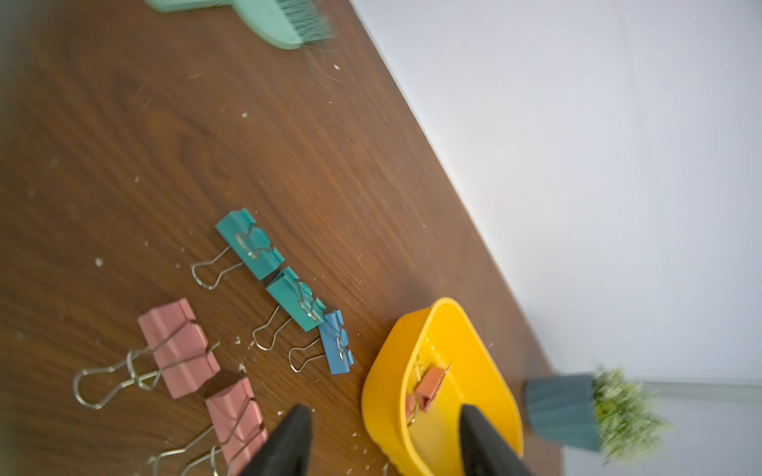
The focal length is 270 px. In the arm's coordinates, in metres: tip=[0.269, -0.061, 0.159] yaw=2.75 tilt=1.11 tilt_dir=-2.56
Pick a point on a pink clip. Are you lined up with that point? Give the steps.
Pink clip: at (238, 415)
Where the gripper would land, going straight down: (231, 391)
Error right in the picture ≈ 0.007 m
Error up in the picture ≈ -0.014 m
Picture right, in the arm's axes = (cos(yaw), sin(yaw)) = (cos(2.75), sin(2.75)) = (-0.924, 0.382)
Picture up, in the arm's axes = (-sin(yaw), cos(yaw)) = (-0.382, -0.924)
Move = error right · picture right + error up · picture up = 0.007 · (-0.924, 0.382) + (-0.014) · (-0.382, -0.924) = (-0.001, 0.016) m
New position = tip + move = (0.269, -0.061) + (-0.001, 0.016) = (0.268, -0.045) m
Distance to move = √((-0.001)² + 0.016²) = 0.016 m
Lined up (within 0.02 m)? 0.016 < 0.02, so yes
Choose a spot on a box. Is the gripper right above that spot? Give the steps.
Box: at (392, 371)
Where the gripper would land, going straight down: (231, 391)
Error right in the picture ≈ 0.122 m
Error up in the picture ≈ 0.010 m
Picture right, in the arm's axes = (cos(yaw), sin(yaw)) = (cos(2.75), sin(2.75)) = (-0.924, 0.382)
Picture up, in the arm's axes = (-sin(yaw), cos(yaw)) = (-0.382, -0.924)
Move = error right · picture right + error up · picture up = 0.122 · (-0.924, 0.382) + 0.010 · (-0.382, -0.924) = (-0.117, 0.037) m
New position = tip + move = (0.269, -0.061) + (-0.117, 0.037) = (0.152, -0.024) m
Distance to move = √((-0.117)² + 0.037²) = 0.123 m
Lined up (within 0.02 m)? 0.123 ≥ 0.02, so no
